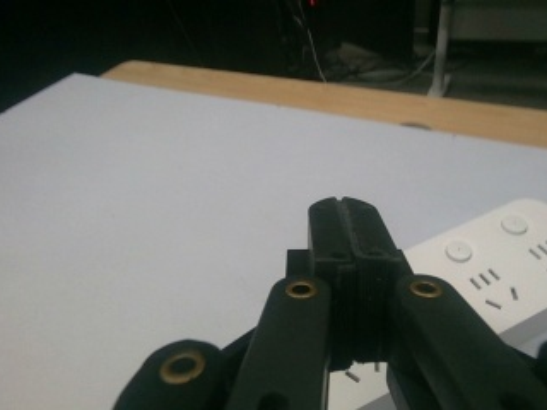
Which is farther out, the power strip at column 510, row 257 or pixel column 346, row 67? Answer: pixel column 346, row 67
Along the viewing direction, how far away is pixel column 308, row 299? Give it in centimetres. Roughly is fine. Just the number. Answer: 7
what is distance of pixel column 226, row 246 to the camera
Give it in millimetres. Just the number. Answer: 299
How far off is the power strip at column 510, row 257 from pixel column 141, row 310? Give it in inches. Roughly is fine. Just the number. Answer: 10
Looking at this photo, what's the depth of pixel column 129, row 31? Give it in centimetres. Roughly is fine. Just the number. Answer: 126
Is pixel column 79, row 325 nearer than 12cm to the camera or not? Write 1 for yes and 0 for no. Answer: 0
